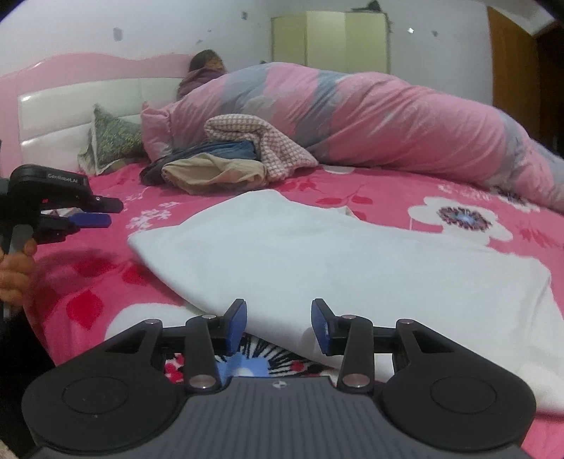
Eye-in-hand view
[request] From the camera, how far is the spot at pixel x=268, y=35?
(a) 20 cm
(b) 87 cm
(c) 183 cm
(d) 42 cm
[reply] (c) 183 cm
[request] From the camera, how far is the spot at pixel x=355, y=248?
(a) 32 cm
(b) 57 cm
[reply] (a) 32 cm
[request] From the camera, how far is the white garment at x=338, y=261?
(a) 15 cm
(b) 29 cm
(c) 8 cm
[reply] (b) 29 cm
[request] From the camera, how far is the spot at pixel x=110, y=269?
(a) 7 cm
(b) 26 cm
(c) 13 cm
[reply] (b) 26 cm
[request] From the camera, how far is the spot at pixel x=255, y=150?
(a) 24 cm
(b) 58 cm
(c) 37 cm
[reply] (b) 58 cm
